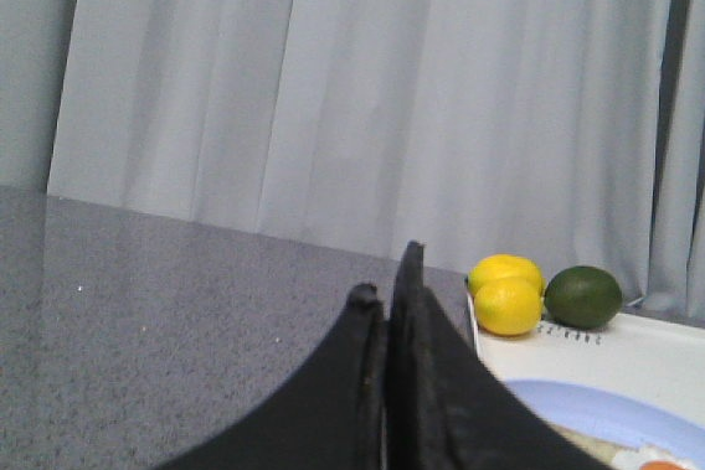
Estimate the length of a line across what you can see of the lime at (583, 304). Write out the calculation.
True size: about 6.7 cm
Opposite edges: (583, 266), (583, 328)
Size in the image = 328 - 266 = 62 px
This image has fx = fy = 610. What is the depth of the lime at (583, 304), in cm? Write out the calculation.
Depth = focal length * true size / size in the image = 610 * 6.7 / 62 = 65.9 cm
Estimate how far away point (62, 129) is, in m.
0.810
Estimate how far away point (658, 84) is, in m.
0.755
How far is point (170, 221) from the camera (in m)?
0.809
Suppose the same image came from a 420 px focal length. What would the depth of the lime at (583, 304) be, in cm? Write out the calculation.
Depth = focal length * true size / size in the image = 420 * 6.7 / 62 = 45.4 cm
